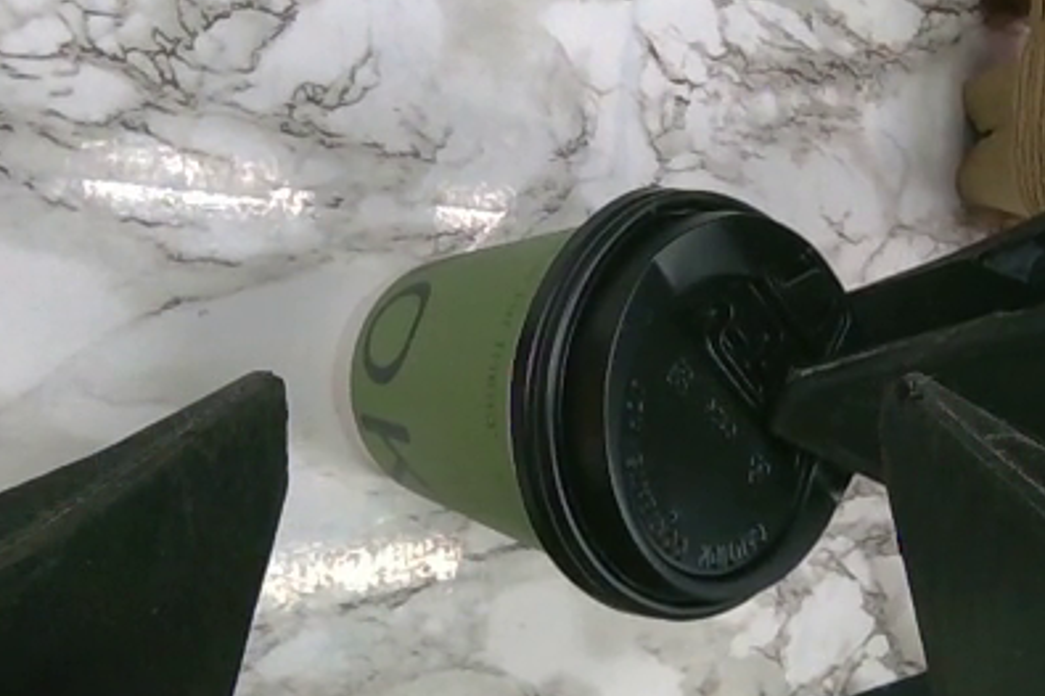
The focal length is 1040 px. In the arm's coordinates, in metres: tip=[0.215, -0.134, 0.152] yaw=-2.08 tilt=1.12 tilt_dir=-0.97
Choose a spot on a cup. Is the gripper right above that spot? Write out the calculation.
Cup: at (572, 387)
Spot straight below the gripper: (209, 372)
Gap right in the image ≈ 0.023 m
Gap up in the image ≈ -0.001 m
Image right, in the arm's axes = (cos(yaw), sin(yaw)) = (cos(-2.08), sin(-2.08)) = (-0.487, -0.873)
Image up, in the arm's axes = (-sin(yaw), cos(yaw)) = (0.873, -0.487)
Move = gap right * image right + gap up * image up = 0.023 * (-0.487, -0.873) + (-0.001) * (0.873, -0.487) = (-0.012, -0.020) m
Goal = tip + move = (0.215, -0.134) + (-0.012, -0.020) = (0.203, -0.154) m
Length of the move = sqrt((-0.012)^2 + (-0.020)^2) = 0.023 m
Lined up (within 0.02 m)? 0.023 >= 0.02, so no
